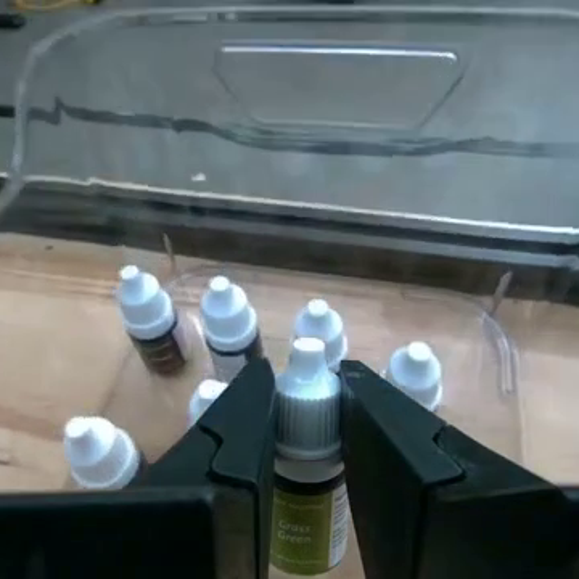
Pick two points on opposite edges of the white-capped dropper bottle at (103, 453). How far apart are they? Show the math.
Physical size: about 2.0 cm
Edges: (66, 453), (140, 453)
Apparent size = 140 - 66 = 74 px
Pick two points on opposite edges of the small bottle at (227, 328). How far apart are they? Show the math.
Physical size: about 1.7 cm
Edges: (205, 332), (256, 323)
Apparent size = sqrt((256 - 205)^2 + (332 - 323)^2) = 52 px
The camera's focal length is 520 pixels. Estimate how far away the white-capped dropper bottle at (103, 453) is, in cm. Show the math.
Distance = focal length * physical size / apparent size = 520 * 2.0 / 74 = 14.1 cm
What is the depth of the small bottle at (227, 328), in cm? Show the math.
Distance = focal length * physical size / apparent size = 520 * 1.7 / 52 = 17.0 cm
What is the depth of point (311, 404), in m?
0.090
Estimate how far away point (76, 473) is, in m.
0.139
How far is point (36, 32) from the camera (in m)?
2.421
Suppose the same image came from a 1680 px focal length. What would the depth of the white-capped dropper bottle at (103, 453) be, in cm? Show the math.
Distance = focal length * physical size / apparent size = 1680 * 2.0 / 74 = 45.4 cm
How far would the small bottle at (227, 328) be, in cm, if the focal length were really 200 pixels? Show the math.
Distance = focal length * physical size / apparent size = 200 * 1.7 / 52 = 6.5 cm
